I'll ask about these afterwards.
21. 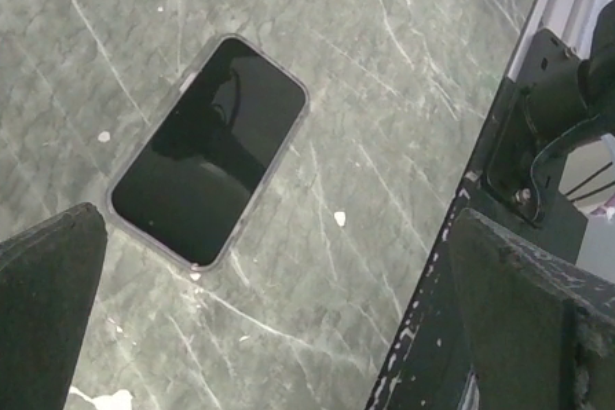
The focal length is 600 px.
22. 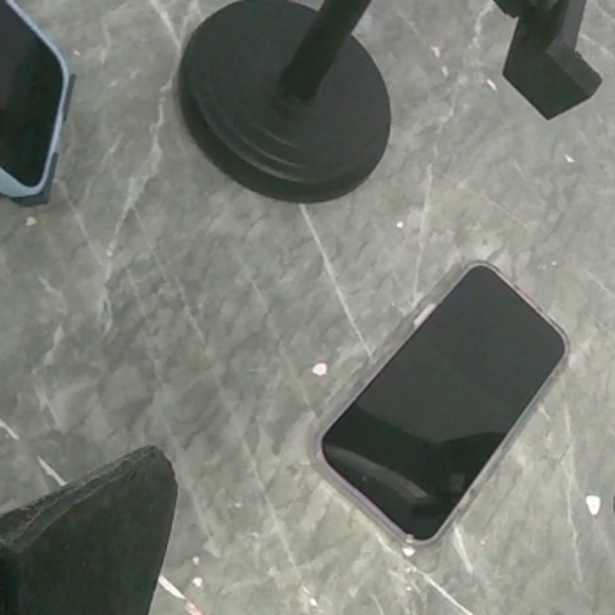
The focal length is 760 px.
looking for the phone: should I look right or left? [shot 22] right
